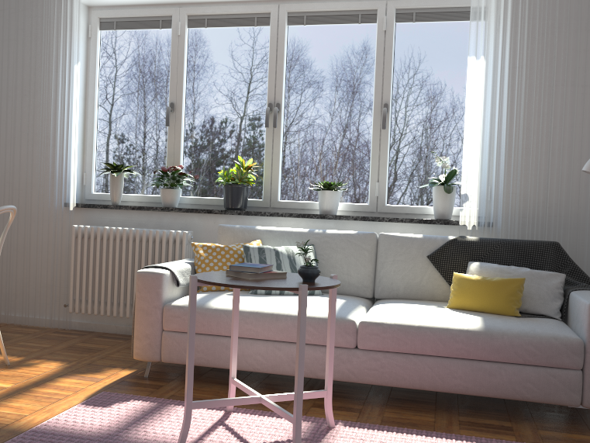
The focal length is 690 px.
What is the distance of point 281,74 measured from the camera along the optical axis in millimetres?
4905

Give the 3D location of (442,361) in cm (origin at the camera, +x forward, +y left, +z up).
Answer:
(336, -71, -68)

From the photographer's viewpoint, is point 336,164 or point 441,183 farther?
point 336,164

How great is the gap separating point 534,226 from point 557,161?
414 millimetres

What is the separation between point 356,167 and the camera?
4.84m

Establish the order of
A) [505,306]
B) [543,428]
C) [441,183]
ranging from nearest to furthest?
[543,428], [505,306], [441,183]

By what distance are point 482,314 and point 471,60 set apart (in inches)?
66.1

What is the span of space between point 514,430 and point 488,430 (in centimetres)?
13

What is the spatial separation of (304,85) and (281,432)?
271 centimetres

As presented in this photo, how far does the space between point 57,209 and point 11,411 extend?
2187 millimetres

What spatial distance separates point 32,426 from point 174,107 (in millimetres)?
2800

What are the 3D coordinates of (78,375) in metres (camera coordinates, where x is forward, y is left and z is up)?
(3.73, 1.19, -0.85)

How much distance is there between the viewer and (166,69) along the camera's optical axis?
5.13 m

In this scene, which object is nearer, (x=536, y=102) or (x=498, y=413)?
(x=498, y=413)

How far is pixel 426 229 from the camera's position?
14.7 ft

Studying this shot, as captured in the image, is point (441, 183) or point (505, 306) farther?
point (441, 183)

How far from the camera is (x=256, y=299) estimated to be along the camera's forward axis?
376 cm

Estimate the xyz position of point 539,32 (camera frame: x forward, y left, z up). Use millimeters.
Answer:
(4265, -1493, 1155)

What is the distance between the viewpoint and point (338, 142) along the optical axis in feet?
15.9

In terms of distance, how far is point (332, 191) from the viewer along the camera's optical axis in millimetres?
4641

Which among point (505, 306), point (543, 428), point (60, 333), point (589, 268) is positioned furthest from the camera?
point (60, 333)

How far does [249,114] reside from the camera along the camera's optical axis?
500 cm

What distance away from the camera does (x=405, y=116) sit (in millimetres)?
4762
